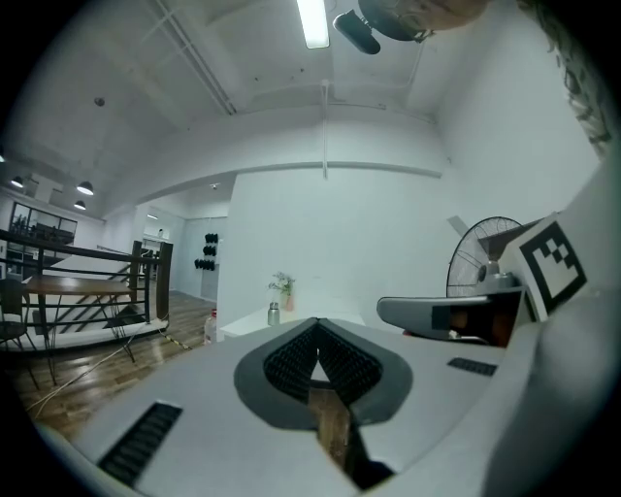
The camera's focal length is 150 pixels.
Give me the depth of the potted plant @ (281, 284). 1.08m.
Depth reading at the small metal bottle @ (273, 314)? 0.81m.
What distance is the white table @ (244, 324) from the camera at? 0.75m.
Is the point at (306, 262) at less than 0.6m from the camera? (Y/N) N.
